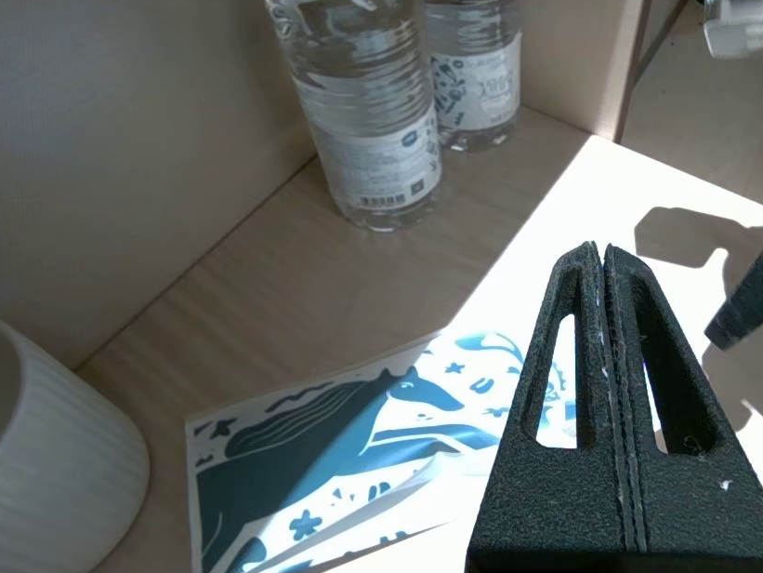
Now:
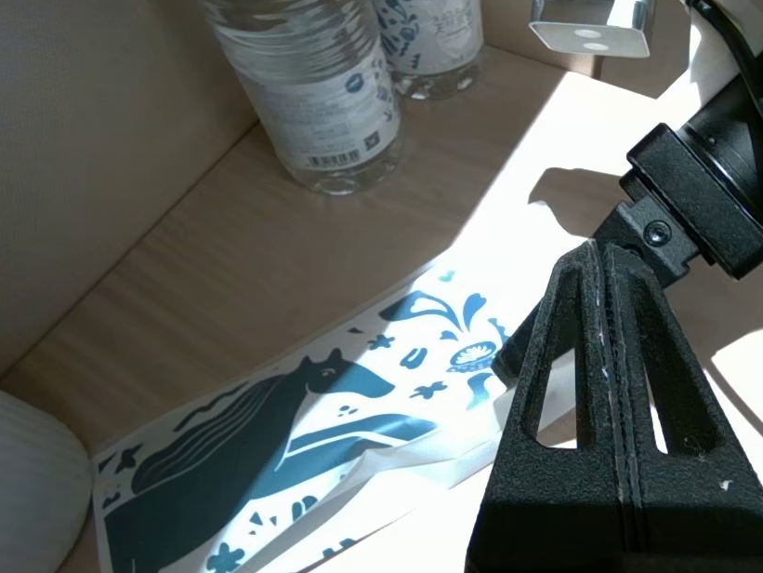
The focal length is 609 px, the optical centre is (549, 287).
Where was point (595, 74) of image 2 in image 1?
[616, 139]
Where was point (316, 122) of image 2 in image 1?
[372, 169]
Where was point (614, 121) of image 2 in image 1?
[634, 181]
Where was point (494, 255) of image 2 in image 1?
[517, 296]
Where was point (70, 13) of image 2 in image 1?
[177, 64]
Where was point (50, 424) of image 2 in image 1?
[121, 417]
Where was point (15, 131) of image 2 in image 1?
[118, 160]
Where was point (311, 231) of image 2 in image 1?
[355, 262]
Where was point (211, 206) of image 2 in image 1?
[267, 233]
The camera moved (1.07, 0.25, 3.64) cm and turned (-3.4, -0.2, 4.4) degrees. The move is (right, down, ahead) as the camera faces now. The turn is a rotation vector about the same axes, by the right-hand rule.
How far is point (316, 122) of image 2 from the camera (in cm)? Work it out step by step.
Same point in image 1: (372, 169)
Lens distortion: small
Without the rotation = (372, 169) rotated by (3.4, 0.2, -4.4) degrees = (362, 145)
Shift in x = 362 - 316 = 46 px
Pixels from centre = 362 - 549 = -187 px
Depth = (focal length * move right - pixels from centre * move ahead) / shift = (609 * 1.07 - (-187) * 3.64) / 46 = (651.63 - (-680.68)) / 46 = 1332.31 / 46 = 29.0 cm
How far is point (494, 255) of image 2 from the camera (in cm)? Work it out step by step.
Same point in image 1: (517, 296)
Lens distortion: small
Without the rotation = (517, 296) rotated by (3.4, 0.2, -4.4) degrees = (519, 262)
Shift in x = 519 - 494 = 25 px
Pixels from centre = 519 - 549 = -30 px
Depth = (focal length * move right - pixels from centre * move ahead) / shift = (609 * 1.07 - (-30) * 3.64) / 25 = (651.63 - (-109.2)) / 25 = 760.83 / 25 = 30.4 cm
